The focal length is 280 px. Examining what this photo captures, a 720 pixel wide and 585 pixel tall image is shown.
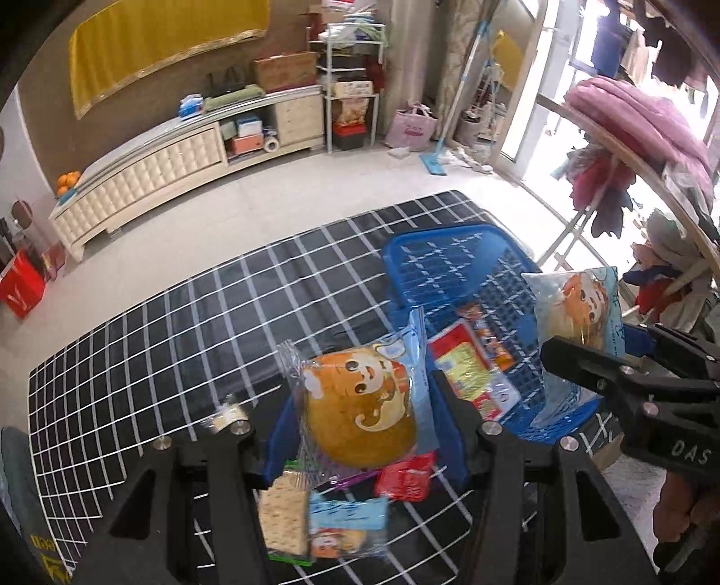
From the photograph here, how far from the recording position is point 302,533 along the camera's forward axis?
0.707ft

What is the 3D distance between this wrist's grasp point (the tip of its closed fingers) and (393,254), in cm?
18.4

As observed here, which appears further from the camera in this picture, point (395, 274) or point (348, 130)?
point (348, 130)

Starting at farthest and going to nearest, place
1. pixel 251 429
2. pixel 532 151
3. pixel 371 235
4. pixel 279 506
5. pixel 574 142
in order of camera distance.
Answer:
pixel 574 142 > pixel 532 151 > pixel 371 235 > pixel 279 506 > pixel 251 429

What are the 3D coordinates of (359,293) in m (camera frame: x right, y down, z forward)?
(-0.008, -0.013, 0.408)

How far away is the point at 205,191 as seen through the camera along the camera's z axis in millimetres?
1264

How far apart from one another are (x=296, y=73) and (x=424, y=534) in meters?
1.781

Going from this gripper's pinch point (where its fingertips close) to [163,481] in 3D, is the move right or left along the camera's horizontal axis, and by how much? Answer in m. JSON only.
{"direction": "left", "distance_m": 0.052}

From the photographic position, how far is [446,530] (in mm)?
229

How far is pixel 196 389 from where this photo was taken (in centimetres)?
30.9

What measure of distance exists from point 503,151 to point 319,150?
1.213 meters

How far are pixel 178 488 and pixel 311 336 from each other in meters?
0.318

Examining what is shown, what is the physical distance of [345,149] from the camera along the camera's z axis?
1500 mm

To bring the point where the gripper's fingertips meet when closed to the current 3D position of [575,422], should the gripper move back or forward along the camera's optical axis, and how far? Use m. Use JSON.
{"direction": "forward", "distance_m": 0.055}

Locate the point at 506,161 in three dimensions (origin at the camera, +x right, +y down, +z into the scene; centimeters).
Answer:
(93.6, -92.1, 146.9)

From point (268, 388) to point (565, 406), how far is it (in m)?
0.315

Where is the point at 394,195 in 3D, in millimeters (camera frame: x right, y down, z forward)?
(146, -518, 1278)

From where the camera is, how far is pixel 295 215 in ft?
3.814

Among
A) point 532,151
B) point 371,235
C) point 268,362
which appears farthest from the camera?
point 532,151

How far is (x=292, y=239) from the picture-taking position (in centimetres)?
46.4

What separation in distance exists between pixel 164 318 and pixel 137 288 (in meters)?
0.875

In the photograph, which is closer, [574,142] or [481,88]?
[481,88]

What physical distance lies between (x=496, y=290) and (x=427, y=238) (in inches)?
5.20

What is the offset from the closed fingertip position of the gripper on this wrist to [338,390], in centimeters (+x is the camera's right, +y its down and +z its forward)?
(-0.9, -0.2, -3.4)

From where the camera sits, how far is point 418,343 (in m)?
0.113

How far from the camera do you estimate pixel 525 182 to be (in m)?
1.463

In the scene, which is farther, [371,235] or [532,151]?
[532,151]
